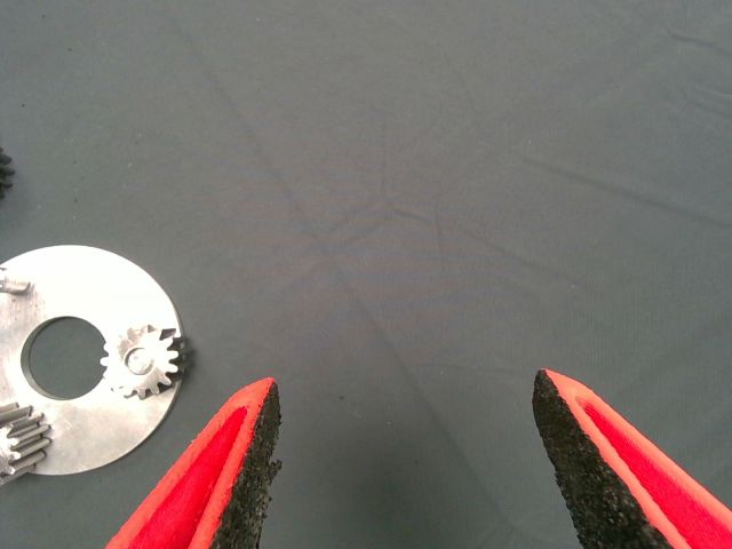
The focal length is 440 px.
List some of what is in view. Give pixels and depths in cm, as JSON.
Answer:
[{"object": "seated gear", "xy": [143, 360], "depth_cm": 24.8}, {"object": "disc", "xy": [109, 435], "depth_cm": 26.5}]

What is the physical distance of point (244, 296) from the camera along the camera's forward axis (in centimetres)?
28.7

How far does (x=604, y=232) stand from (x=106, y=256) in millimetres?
338

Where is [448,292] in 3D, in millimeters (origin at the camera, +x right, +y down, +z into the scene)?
(55, 6, 303)

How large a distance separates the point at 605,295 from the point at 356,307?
18.0 cm

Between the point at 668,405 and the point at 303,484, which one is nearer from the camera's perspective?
the point at 303,484

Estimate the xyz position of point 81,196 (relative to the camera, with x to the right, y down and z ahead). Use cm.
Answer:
(-18.5, -5.6, 28.1)

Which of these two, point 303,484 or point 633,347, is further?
point 633,347

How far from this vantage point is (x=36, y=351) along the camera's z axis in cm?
27.0

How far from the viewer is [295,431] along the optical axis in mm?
285

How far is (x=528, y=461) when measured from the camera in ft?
0.985

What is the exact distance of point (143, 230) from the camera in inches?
11.15

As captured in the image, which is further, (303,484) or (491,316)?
(491,316)

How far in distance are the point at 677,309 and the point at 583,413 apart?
308 mm

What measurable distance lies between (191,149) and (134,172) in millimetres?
39

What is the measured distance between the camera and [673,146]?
13.02 inches

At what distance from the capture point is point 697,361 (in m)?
0.318

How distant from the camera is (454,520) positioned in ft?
0.957
